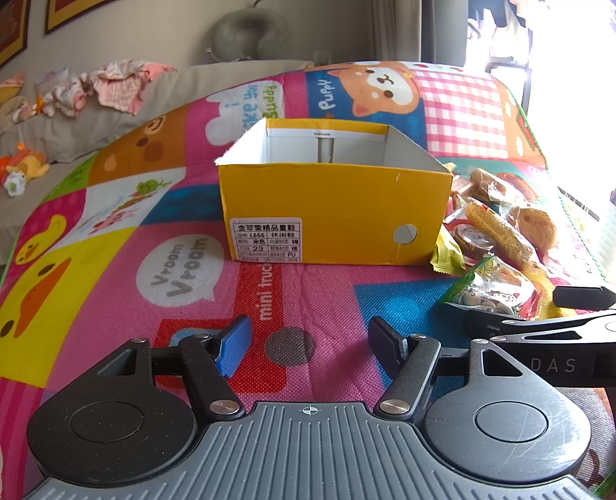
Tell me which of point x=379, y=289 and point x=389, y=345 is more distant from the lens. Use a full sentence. Ranking point x=379, y=289 and point x=389, y=345 by depth, the farther comes out as point x=379, y=289.
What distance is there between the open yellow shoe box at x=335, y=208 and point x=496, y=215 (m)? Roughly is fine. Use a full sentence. Measured point to point, the open yellow shoe box at x=335, y=208 and point x=496, y=215 are 0.17 m apart.
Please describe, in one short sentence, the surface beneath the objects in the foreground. The objects rest on a colourful patchwork-style mat or cloth printed with cartoon animals and words.
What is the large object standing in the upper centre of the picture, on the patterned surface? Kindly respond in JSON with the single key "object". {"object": "open yellow shoe box"}
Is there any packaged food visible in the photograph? Yes, there is.
